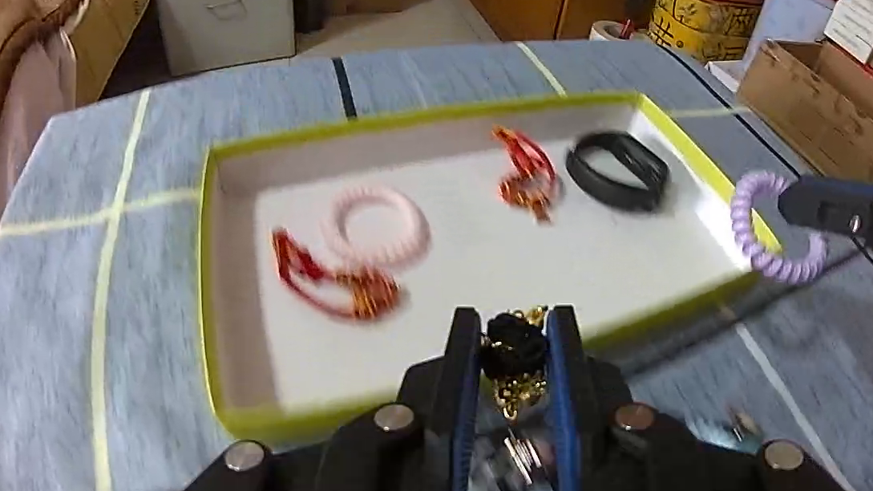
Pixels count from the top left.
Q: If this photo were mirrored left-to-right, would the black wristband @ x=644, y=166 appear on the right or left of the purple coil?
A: Right
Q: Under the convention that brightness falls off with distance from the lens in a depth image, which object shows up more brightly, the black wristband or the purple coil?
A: The purple coil
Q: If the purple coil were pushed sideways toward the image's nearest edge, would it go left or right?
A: Right
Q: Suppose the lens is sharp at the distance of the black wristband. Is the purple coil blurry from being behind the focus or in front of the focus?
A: In front of the focus
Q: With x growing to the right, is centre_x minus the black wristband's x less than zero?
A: Yes
